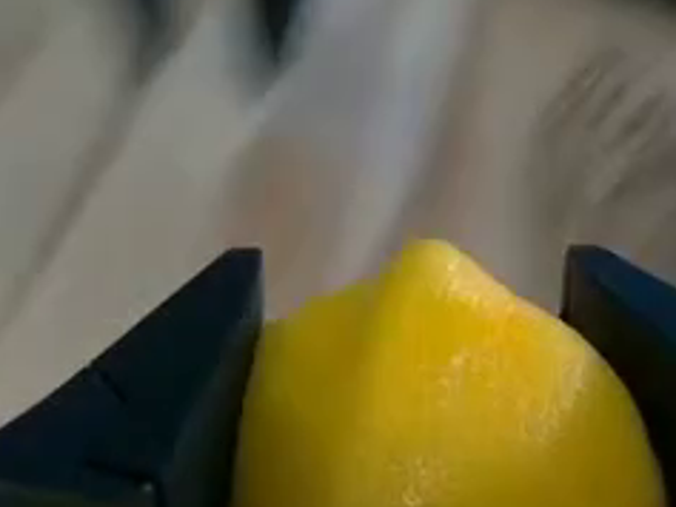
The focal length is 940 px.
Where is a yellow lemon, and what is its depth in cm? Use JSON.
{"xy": [449, 505], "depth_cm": 6.9}
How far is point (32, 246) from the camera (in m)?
0.295
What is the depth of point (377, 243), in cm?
33.9
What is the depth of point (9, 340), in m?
0.270
